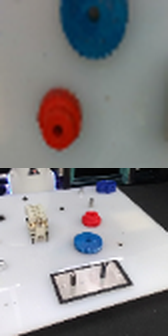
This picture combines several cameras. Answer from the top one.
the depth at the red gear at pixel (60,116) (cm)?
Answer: 27.3 cm.
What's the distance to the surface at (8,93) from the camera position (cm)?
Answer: 30.7 cm.
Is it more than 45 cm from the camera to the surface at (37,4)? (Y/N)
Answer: N.
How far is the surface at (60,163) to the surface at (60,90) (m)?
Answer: 0.102 m.
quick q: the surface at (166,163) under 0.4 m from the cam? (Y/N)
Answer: Y.
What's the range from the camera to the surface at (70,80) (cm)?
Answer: 28.9 cm.
